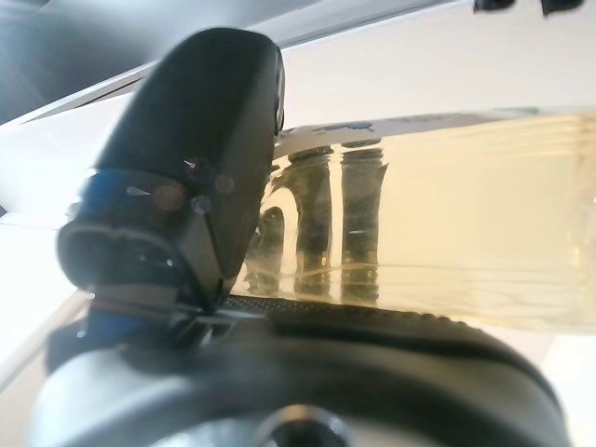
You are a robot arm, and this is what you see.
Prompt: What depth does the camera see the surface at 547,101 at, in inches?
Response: The surface at 547,101 is at a depth of 9.0 inches.

